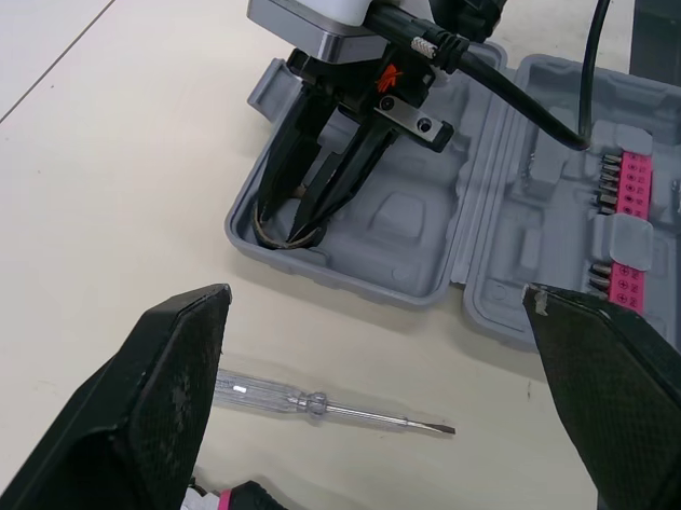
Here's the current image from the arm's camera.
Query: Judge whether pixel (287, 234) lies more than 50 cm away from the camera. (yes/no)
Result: No
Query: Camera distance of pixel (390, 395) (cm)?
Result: 20.3 cm
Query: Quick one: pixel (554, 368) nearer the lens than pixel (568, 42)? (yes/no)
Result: Yes
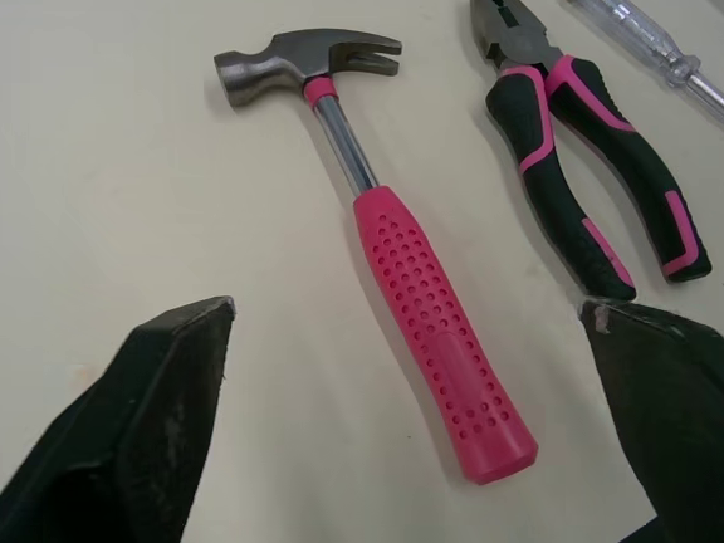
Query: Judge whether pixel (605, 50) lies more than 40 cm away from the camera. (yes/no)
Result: No
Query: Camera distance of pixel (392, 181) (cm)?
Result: 19.0 cm
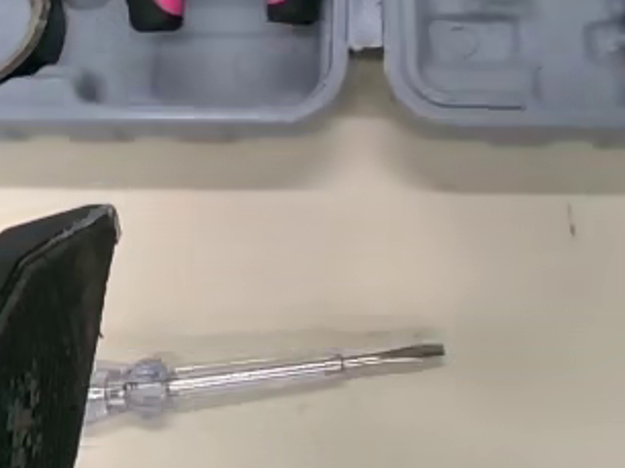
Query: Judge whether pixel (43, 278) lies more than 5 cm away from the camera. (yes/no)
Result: Yes
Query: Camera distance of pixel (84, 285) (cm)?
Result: 9.0 cm
